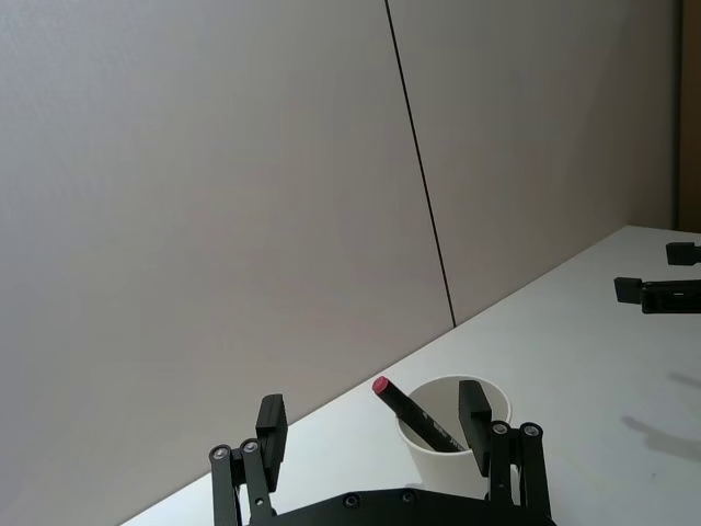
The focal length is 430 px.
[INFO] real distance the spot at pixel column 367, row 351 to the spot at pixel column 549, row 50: 19.6 in
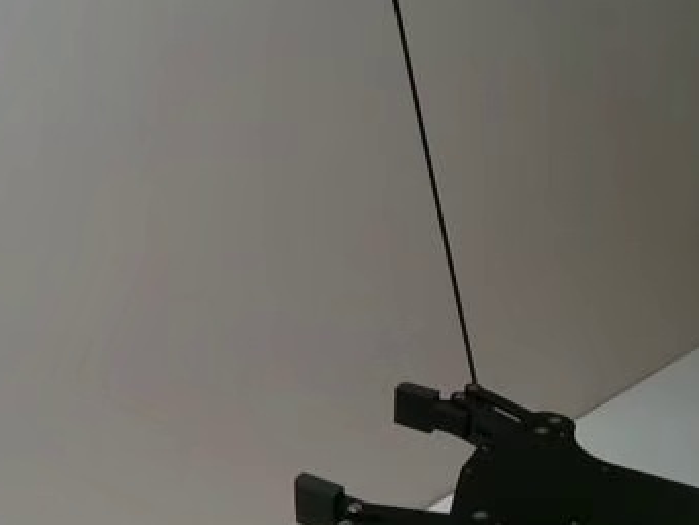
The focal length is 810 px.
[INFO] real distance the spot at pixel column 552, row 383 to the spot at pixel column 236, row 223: 12.1 in
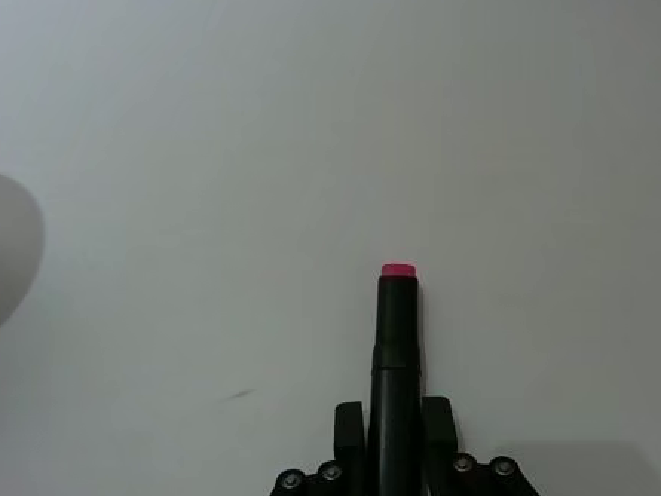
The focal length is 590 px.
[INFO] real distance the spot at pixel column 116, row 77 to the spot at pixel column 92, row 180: 2.2 in
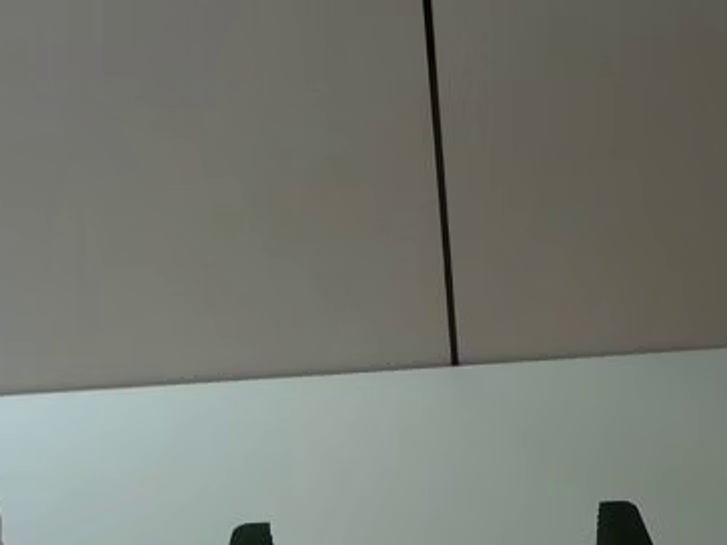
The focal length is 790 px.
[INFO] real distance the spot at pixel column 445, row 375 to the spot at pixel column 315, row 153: 6.3 in
